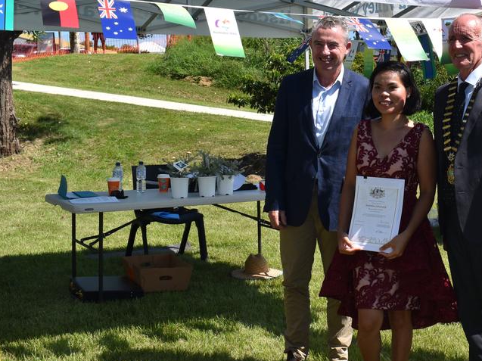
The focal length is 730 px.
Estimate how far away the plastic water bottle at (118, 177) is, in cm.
579.3
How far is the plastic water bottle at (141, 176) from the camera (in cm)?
599.6
